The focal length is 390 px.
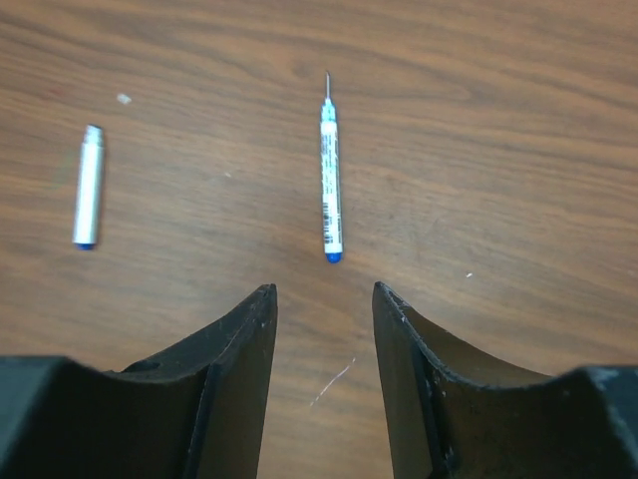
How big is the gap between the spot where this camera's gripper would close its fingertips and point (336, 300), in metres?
0.126

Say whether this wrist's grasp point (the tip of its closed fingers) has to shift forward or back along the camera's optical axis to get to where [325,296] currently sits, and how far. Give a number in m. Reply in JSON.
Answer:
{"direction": "forward", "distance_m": 0.124}

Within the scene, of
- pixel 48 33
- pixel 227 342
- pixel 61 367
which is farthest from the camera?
pixel 48 33

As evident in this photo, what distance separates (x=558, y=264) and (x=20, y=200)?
1.244 ft

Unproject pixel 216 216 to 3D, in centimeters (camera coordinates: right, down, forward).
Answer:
(-7.6, -2.0, 27.1)

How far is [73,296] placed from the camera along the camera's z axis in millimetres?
271

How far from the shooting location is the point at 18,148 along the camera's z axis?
267 millimetres

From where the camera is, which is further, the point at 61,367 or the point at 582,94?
the point at 582,94

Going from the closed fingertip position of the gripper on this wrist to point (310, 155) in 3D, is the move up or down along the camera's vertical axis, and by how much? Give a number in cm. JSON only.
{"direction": "up", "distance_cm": 8.0}

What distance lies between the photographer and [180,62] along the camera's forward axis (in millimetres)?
266

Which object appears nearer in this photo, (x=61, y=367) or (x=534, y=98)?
(x=61, y=367)

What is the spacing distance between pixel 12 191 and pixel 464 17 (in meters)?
0.335

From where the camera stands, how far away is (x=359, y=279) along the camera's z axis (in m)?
0.273

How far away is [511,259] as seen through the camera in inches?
10.78

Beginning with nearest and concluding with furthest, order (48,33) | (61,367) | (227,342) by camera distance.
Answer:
(61,367)
(227,342)
(48,33)

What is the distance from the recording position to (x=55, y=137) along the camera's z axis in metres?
0.267

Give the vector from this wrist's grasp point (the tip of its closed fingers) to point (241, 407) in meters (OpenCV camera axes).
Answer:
(-0.019, 0.020, -0.058)

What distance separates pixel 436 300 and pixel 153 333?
20.0cm

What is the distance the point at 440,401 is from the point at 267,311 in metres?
0.074

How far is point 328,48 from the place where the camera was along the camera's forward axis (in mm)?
267

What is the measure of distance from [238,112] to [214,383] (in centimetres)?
23.3

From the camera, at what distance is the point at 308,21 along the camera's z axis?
0.266 meters

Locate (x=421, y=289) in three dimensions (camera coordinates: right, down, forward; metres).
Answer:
(0.066, 0.031, 0.274)

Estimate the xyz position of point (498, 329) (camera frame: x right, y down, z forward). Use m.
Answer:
(0.122, 0.059, 0.276)

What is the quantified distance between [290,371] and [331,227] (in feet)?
0.347

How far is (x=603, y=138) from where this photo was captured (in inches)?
10.70

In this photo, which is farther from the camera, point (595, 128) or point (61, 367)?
point (595, 128)
